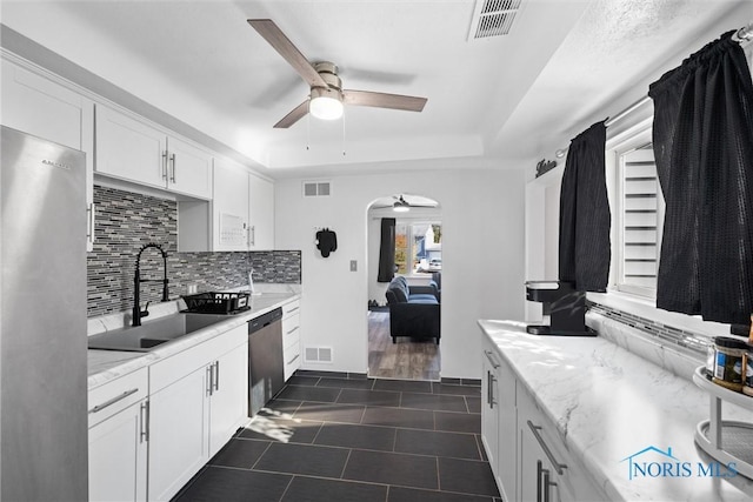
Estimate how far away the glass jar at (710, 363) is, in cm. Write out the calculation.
Opposite edges: (713, 343), (711, 378)
Physical size: about 9.0 cm
Apparent size = sqrt((713 - 711)^2 + (378 - 343)^2) = 35 px
Focal length: about 350 px
Depth = focal length * physical size / apparent size = 350 * 9.0 / 35 = 90.0 cm
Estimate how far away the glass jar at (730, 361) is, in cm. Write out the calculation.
Opposite edges: (731, 337), (731, 390)
Physical size: about 13.1 cm
Apparent size = 390 - 337 = 53 px
Depth = focal length * physical size / apparent size = 350 * 13.1 / 53 = 86.5 cm
